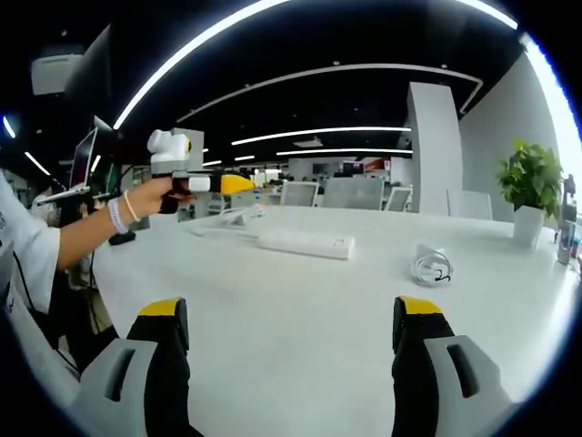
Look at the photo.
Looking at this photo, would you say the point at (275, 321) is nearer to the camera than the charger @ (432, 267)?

Yes

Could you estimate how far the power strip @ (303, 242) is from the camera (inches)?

14.8 in

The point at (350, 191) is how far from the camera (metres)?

1.286 m

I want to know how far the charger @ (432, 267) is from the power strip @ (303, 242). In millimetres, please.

250 mm

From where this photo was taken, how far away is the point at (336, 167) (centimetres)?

467.8 cm

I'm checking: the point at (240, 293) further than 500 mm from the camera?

No

